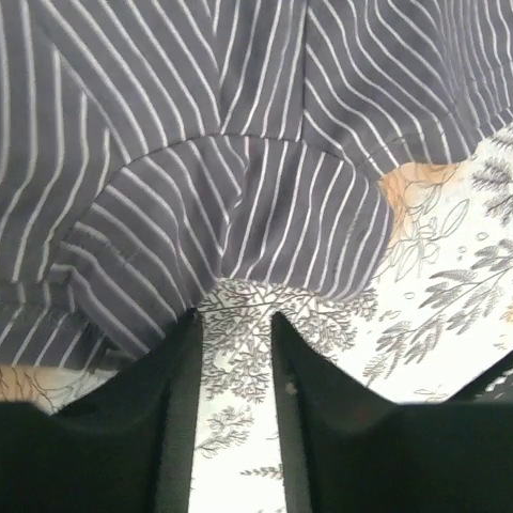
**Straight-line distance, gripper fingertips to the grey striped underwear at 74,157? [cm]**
6.9cm

